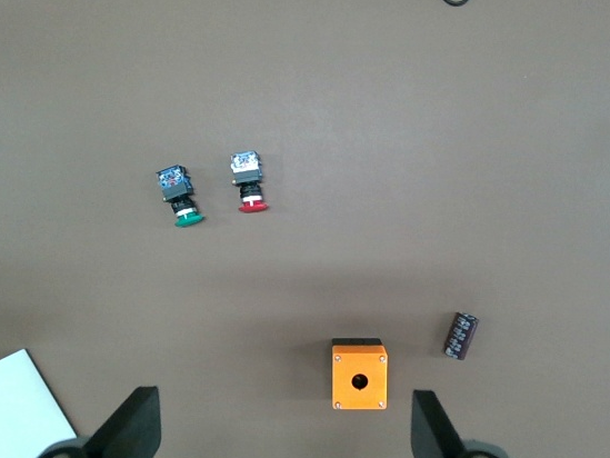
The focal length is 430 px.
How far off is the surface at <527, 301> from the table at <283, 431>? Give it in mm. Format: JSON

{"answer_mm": 407}

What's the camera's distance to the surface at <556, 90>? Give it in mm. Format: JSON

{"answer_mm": 581}

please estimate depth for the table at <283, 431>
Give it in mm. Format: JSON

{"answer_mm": 636}

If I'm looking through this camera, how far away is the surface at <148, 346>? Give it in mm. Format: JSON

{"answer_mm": 634}

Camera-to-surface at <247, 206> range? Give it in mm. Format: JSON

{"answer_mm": 587}

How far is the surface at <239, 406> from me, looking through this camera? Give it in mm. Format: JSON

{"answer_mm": 636}

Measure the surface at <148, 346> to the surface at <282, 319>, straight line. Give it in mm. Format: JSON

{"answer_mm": 204}

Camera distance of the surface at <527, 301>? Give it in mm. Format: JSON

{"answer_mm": 605}

